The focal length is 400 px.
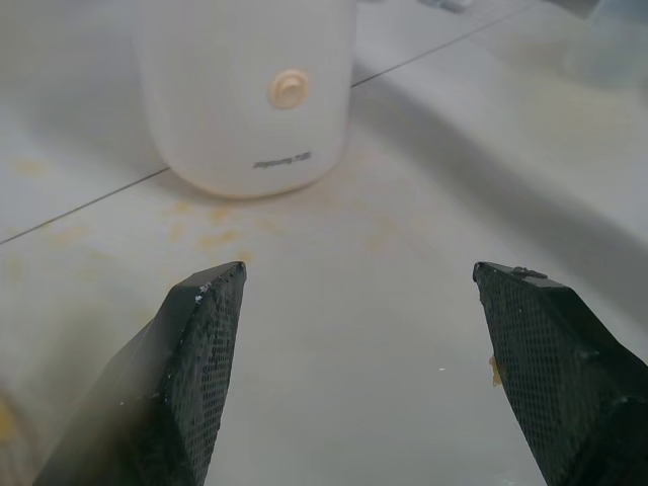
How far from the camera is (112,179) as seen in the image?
25.3 cm

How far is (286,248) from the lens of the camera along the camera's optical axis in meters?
0.239

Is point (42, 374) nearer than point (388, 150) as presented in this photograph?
Yes

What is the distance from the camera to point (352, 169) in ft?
0.963

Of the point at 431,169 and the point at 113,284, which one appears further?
the point at 431,169

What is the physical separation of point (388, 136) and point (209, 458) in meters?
0.293

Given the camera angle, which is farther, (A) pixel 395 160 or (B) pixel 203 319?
(A) pixel 395 160

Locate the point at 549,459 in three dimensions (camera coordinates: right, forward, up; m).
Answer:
(0.040, 0.070, -0.038)

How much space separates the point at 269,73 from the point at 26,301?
16.5 centimetres

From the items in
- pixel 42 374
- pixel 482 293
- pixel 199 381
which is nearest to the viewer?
pixel 199 381

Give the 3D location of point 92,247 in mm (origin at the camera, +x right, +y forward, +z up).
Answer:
(-127, 218, -3)

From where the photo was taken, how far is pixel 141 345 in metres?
0.062

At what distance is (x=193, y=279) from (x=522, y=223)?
0.867 ft

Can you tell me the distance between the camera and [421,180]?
298mm

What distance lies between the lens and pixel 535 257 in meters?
0.266

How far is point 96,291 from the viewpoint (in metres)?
0.203

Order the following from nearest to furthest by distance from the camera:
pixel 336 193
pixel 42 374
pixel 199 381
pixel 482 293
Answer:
pixel 199 381, pixel 482 293, pixel 42 374, pixel 336 193

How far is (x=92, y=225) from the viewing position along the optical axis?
0.227 meters

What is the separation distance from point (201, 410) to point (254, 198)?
0.670 feet

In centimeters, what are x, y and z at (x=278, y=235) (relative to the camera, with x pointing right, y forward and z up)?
(-2.7, 24.5, 0.5)

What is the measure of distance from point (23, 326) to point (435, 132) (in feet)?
1.024

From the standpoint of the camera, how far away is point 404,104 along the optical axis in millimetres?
358

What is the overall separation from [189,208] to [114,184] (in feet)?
0.165
